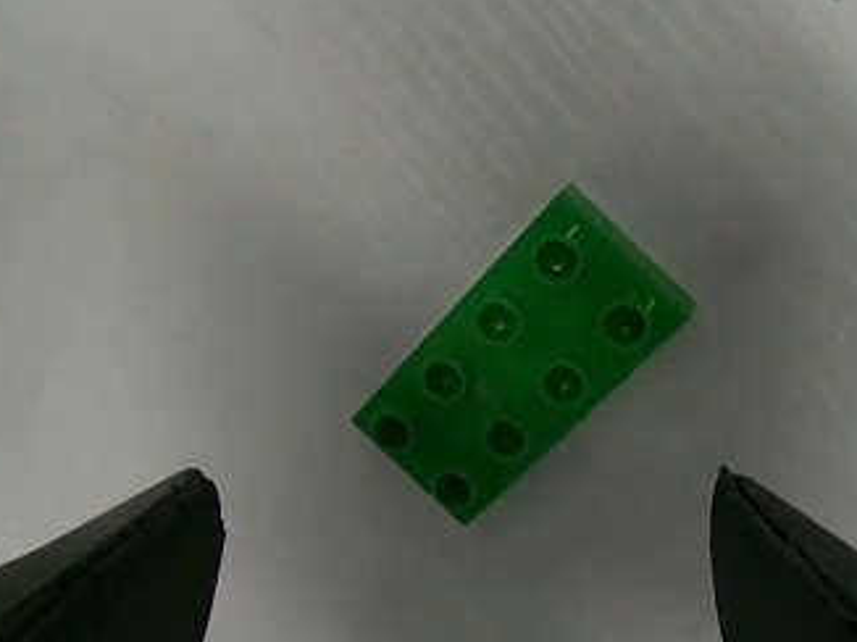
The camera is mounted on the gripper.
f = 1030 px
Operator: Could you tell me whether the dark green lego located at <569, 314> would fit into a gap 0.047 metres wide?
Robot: Yes
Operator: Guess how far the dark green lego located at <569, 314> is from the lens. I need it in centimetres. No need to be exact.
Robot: 18
